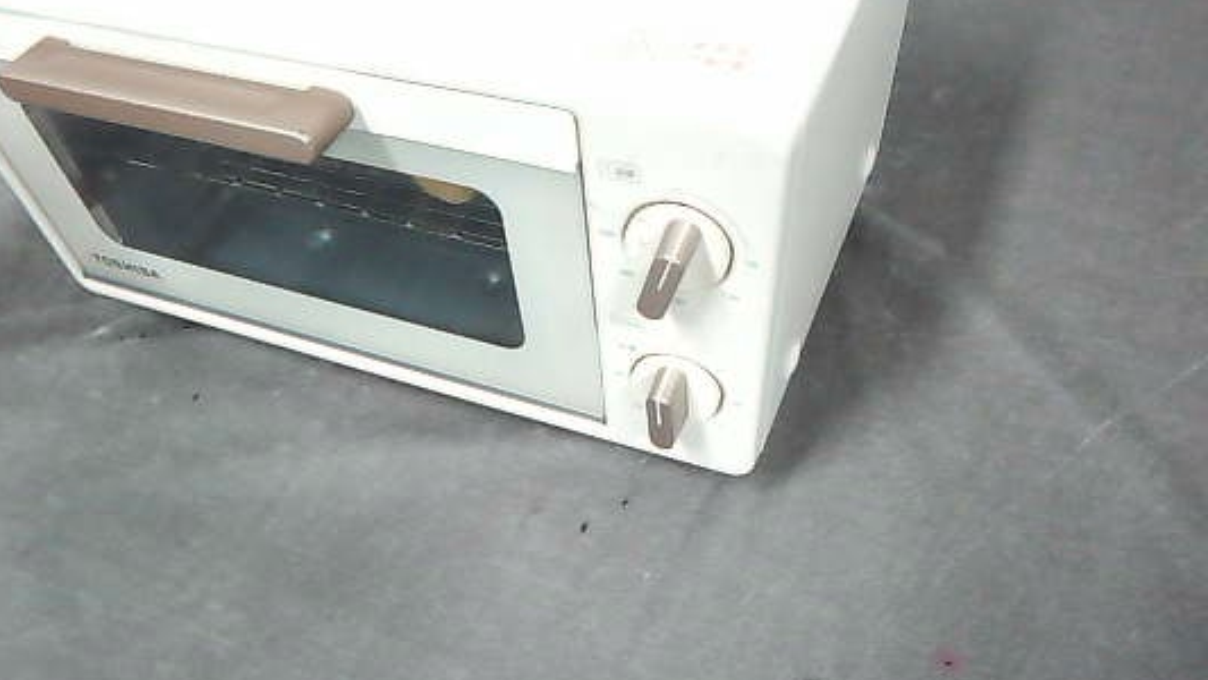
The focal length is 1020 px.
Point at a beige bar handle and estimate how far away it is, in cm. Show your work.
Pixel: (288, 125)
Opposite edges: (168, 134), (180, 69)
Apparent size = √((180 - 168)² + (134 - 69)²) = 66 px
Physical size ≈ 2.3 cm
Depth = focal length · physical size / apparent size = 1020 · 2.3 / 66 = 35.5 cm
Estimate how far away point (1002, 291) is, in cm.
49.3
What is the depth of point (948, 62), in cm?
58.4
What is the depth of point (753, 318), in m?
0.34
